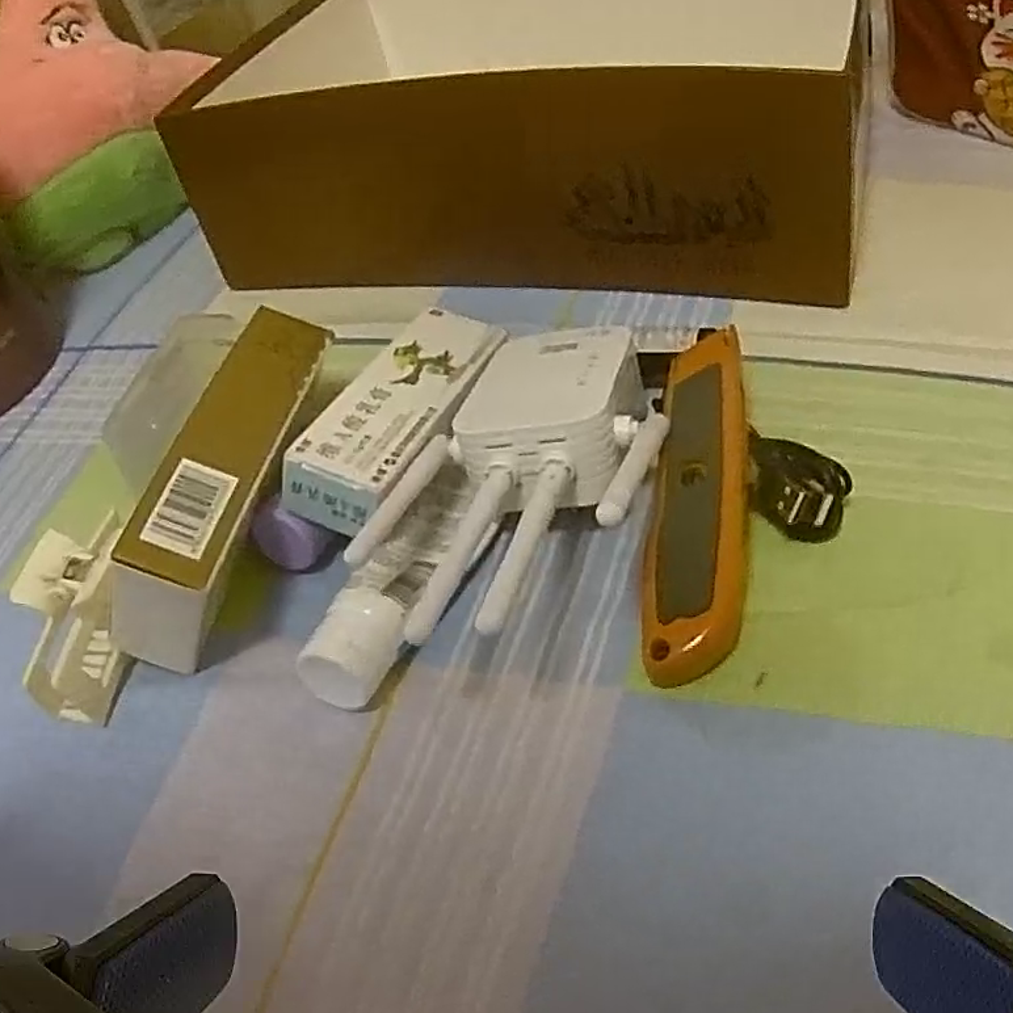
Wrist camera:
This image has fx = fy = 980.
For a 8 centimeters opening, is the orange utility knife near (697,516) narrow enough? Yes.
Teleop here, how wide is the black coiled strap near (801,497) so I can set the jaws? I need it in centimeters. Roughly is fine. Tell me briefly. Side to side, the width of the black coiled strap near (801,497) is about 3 centimeters.
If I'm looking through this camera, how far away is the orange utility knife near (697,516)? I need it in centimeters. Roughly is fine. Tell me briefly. The estimated depth of the orange utility knife near (697,516) from the camera is 32 centimeters.
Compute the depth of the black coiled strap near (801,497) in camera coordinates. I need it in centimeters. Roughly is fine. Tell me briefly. The black coiled strap near (801,497) appears at a camera distance of 32 centimeters.
